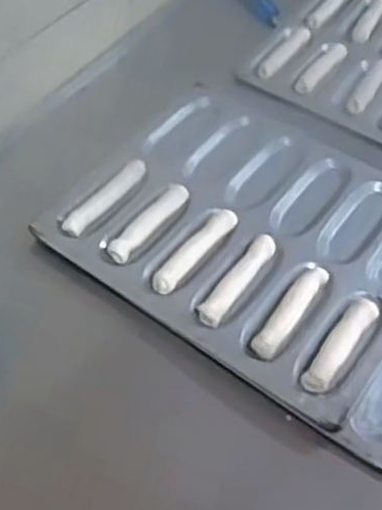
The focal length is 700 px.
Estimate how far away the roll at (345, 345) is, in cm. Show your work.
Edges: (375, 301), (309, 392)
Physical span ≈ 11.6 cm
Span in pixels = √((375 - 309)² + (392 - 301)²) = 112 px
Distance from the camera = focal length · physical span / span in pixels = 700 · 11.6 / 112 = 72.5 cm
